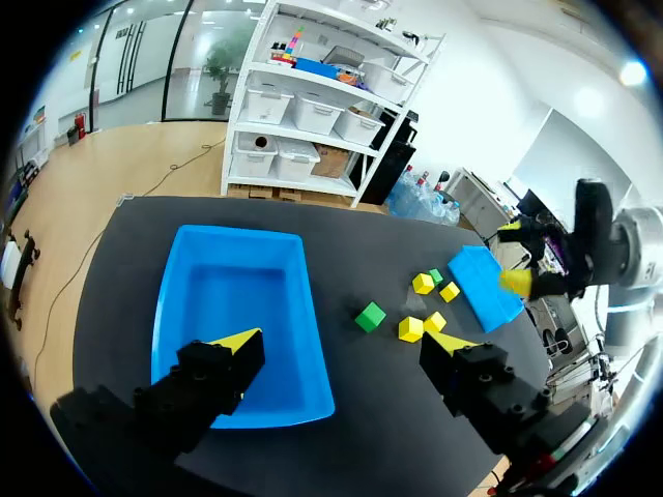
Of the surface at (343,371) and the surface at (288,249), the surface at (343,371) is lower.
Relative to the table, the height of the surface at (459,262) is 37 millimetres.
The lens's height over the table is 275 millimetres.
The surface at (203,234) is 63 millimetres above the table.
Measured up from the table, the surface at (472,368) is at 227 millimetres.
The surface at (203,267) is 0 millimetres above the table.
